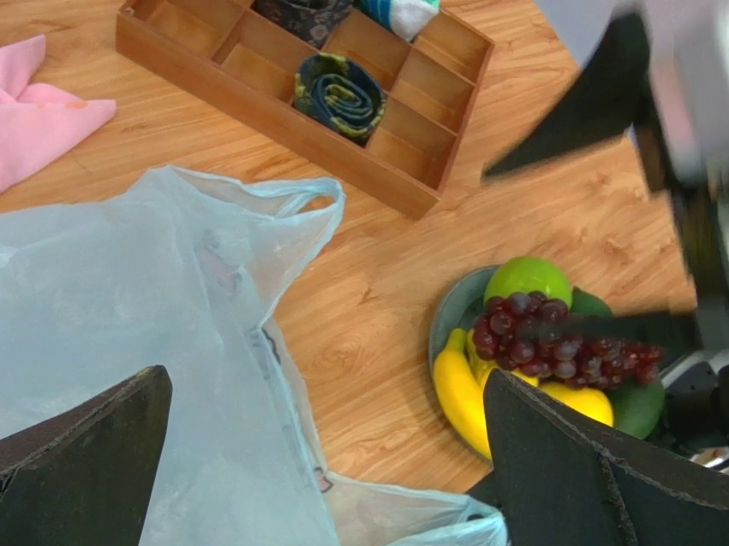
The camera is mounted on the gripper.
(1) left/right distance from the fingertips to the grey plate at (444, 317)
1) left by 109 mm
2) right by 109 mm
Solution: 2
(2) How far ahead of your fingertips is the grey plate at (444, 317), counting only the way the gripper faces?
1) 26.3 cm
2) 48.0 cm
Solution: 1
